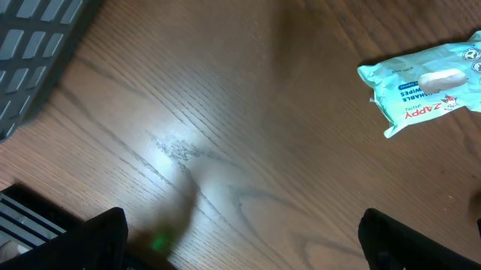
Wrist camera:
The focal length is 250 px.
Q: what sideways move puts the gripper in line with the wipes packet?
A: Measured left/right from the fingertips, the wipes packet sits 7.1 inches to the right.
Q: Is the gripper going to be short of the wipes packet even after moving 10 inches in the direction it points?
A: no
